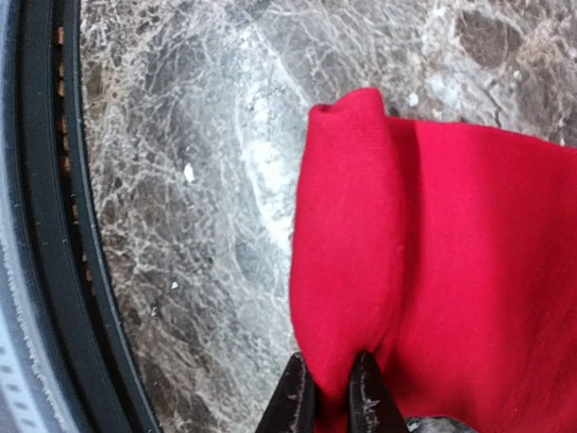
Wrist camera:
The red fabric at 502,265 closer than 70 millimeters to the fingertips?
yes
